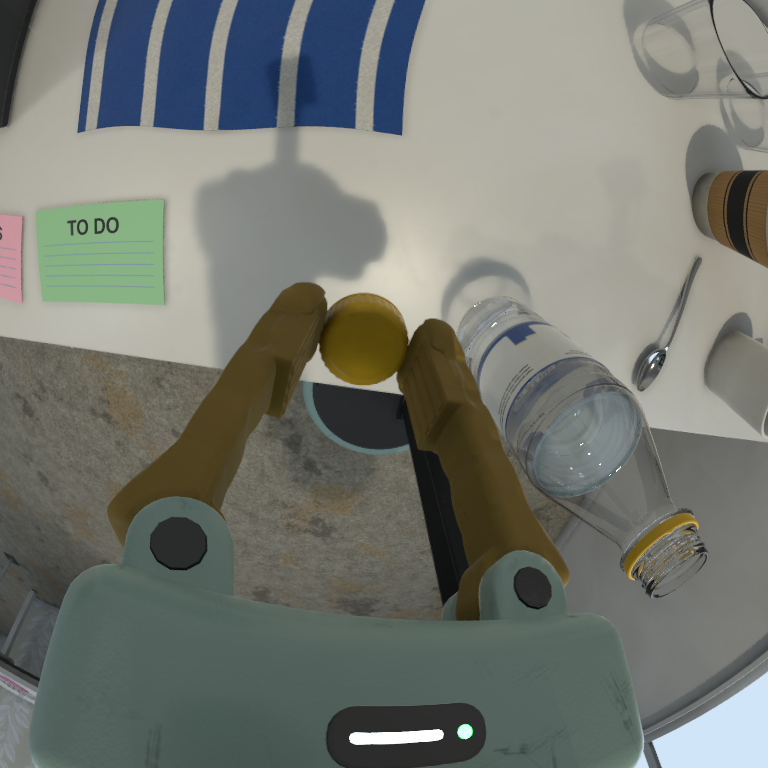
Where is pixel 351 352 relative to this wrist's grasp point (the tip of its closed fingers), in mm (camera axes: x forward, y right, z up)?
(-6, -4, -6)

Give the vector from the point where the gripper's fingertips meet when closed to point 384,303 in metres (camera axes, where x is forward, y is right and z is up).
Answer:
(-0.008, 0.007, 0.011)

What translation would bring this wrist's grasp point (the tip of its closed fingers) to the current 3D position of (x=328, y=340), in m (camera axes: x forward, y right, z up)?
(-0.009, -0.011, -0.002)

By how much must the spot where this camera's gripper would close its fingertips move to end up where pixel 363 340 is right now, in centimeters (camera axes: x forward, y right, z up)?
(-0.7, 0.0, -0.2)

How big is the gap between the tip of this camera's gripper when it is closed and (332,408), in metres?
0.90

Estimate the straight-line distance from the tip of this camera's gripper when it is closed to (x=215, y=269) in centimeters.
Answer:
16.1

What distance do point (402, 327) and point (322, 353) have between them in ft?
0.09

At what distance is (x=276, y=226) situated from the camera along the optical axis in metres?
0.23

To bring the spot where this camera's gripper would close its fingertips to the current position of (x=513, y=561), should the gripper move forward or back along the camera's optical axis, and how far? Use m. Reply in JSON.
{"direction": "back", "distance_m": 0.067}

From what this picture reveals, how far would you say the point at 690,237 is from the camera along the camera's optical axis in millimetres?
243

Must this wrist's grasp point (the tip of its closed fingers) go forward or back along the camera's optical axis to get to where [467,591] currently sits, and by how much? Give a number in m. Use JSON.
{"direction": "back", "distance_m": 0.063}

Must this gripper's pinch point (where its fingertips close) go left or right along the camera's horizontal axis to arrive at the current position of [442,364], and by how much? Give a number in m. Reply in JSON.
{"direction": "right", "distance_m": 0.025}

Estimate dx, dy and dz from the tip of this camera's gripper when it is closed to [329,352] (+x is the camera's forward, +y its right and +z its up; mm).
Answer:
(-7, -11, -6)

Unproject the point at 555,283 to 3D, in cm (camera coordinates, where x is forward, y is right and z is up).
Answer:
(26.0, 12.8, 7.5)

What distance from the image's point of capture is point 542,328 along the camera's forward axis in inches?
7.75

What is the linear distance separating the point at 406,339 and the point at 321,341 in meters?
0.03

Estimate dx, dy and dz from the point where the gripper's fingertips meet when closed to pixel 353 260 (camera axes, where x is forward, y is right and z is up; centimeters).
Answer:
(10.9, -1.3, 6.5)

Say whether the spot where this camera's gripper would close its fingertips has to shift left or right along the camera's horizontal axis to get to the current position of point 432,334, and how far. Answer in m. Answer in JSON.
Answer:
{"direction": "right", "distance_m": 0.023}

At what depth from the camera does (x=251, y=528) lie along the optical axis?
1.51 meters

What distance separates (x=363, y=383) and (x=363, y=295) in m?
0.03
